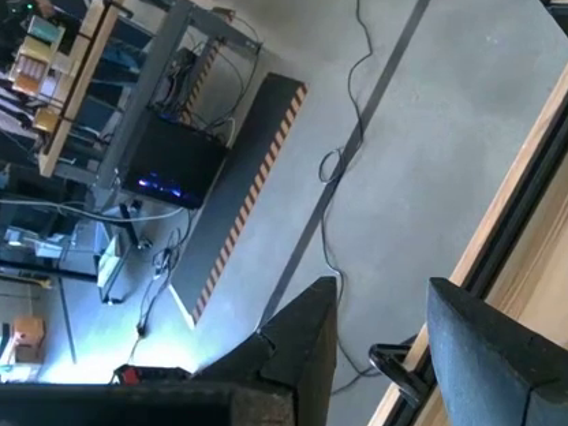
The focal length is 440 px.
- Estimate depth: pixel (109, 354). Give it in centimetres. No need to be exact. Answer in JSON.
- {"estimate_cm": 347}
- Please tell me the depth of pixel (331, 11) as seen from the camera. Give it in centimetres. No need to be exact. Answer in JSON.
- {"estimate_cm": 242}
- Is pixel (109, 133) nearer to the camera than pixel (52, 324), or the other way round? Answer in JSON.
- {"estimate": "pixel (109, 133)"}
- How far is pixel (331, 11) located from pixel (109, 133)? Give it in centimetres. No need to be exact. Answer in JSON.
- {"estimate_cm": 149}
